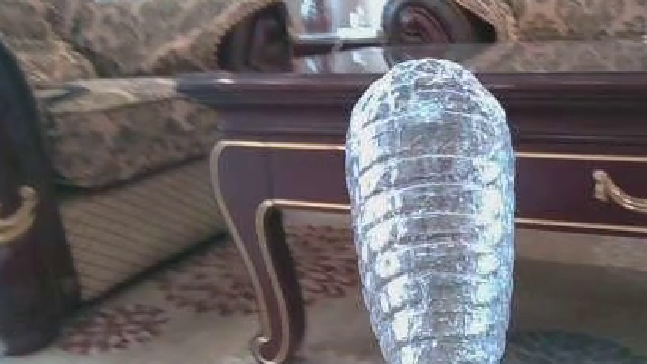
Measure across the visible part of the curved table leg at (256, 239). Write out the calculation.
True size ≈ 39.7 cm
Opposite edges: (233, 141), (286, 361)
Size in pixels = √((286 - 233)² + (361 - 141)²) = 226 px
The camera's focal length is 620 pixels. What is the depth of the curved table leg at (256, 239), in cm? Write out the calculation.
Distance = focal length · true size / size in pixels = 620 · 39.7 / 226 = 108.9 cm
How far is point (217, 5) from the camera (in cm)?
169.9
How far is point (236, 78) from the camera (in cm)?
91.6
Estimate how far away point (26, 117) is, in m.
1.13
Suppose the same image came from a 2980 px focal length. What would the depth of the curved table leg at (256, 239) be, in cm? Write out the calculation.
Distance = focal length · true size / size in pixels = 2980 · 39.7 / 226 = 523.5 cm
